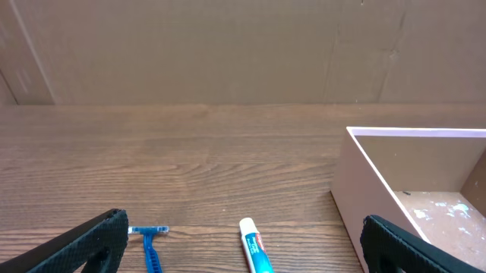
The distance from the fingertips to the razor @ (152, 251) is 206 mm.
